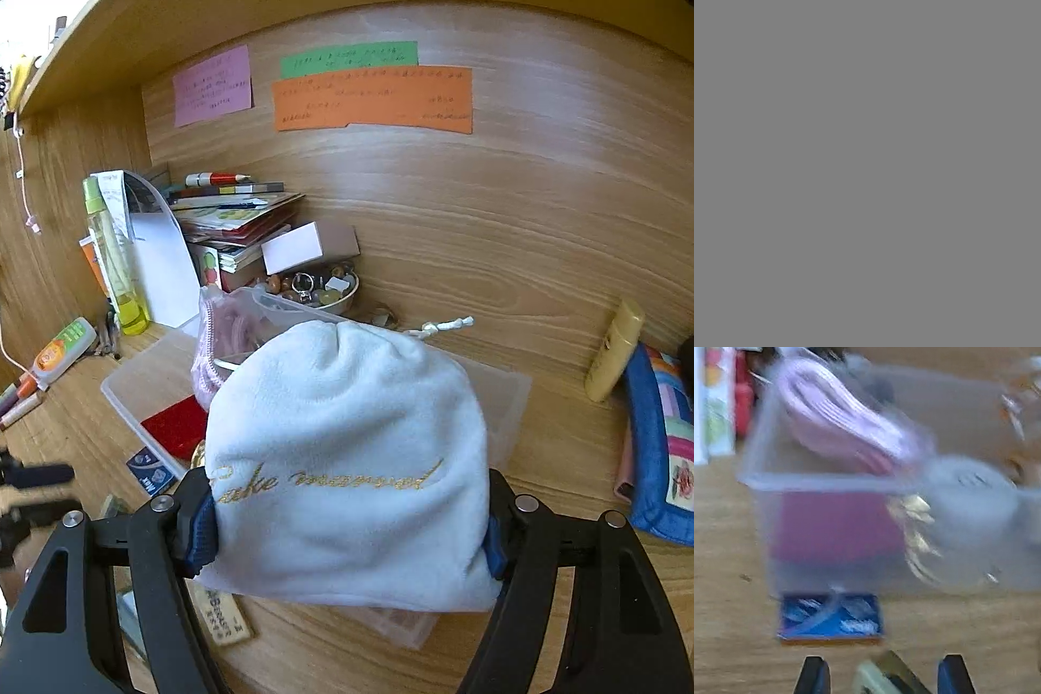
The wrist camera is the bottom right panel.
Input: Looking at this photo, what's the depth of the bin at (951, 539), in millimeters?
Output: 181 millimeters
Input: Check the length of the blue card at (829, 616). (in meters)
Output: 0.049 meters
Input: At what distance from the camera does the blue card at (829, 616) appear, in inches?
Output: 7.3 inches
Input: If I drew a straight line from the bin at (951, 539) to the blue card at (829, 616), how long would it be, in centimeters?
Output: 6.7 centimeters
